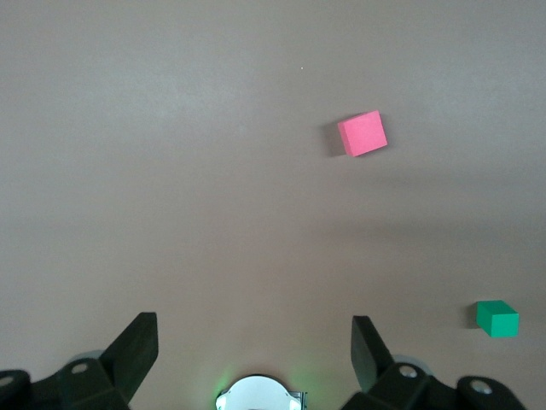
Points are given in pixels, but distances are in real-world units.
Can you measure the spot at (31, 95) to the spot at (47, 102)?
A straight line from the spot at (31, 95) to the spot at (47, 102) would be 31 millimetres long.
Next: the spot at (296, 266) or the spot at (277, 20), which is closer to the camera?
Comparing how far the spot at (296, 266) and the spot at (277, 20) are from the camera, the nearer is the spot at (277, 20).
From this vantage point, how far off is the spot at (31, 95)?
The camera is separated from the spot at (31, 95) by 599 millimetres.
